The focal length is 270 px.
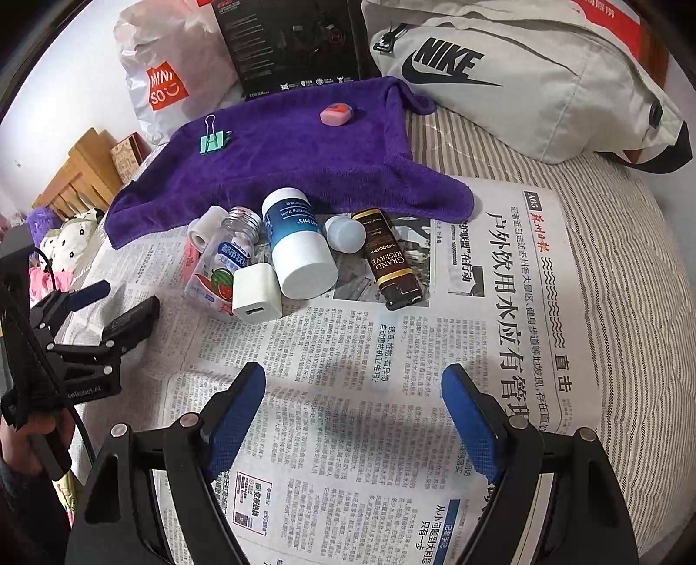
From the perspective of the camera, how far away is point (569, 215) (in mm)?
175

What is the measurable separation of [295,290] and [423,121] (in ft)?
0.835

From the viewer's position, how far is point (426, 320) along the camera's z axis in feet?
0.502

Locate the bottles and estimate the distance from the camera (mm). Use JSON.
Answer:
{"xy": [300, 244], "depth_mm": 150}

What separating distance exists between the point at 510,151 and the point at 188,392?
36.3 centimetres

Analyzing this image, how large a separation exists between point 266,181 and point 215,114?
0.859 ft

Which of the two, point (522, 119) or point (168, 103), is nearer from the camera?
point (522, 119)

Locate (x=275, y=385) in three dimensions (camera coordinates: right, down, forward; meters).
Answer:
(-0.045, 0.052, 0.144)

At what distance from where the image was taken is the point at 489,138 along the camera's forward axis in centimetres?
23.4

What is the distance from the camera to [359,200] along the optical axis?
186 millimetres

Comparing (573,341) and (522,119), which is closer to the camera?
(573,341)

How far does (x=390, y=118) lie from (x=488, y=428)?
25.2 centimetres

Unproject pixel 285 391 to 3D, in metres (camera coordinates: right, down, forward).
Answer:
(-0.038, 0.054, 0.140)

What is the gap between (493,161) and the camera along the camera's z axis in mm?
215

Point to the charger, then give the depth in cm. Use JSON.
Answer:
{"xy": [255, 294], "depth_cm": 15.0}

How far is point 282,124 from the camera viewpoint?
0.284m

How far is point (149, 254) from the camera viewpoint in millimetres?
223

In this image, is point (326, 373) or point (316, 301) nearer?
point (326, 373)

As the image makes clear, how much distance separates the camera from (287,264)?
147mm
